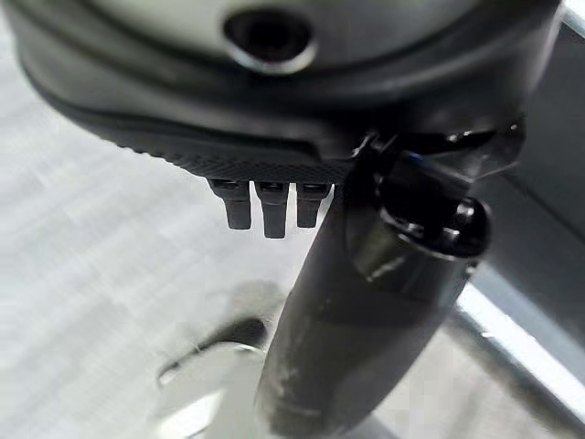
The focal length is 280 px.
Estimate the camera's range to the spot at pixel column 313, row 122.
Approx. 2.1 inches

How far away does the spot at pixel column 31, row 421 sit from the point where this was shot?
Approx. 17.6 inches

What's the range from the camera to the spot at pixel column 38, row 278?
Approx. 20.4 inches

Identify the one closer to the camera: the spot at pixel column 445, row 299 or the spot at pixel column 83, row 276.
The spot at pixel column 445, row 299

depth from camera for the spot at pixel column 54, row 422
Approx. 17.8 inches

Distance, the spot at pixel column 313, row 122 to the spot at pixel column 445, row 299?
Approx. 1.8 inches

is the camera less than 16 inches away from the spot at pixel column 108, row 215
No

